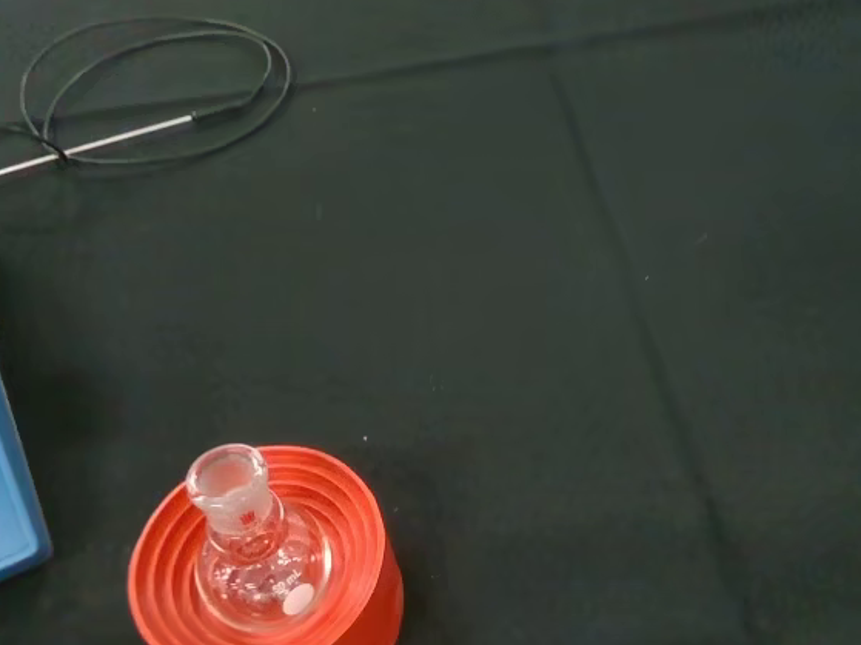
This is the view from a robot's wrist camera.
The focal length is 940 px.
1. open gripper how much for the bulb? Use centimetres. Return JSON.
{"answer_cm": 4.3}
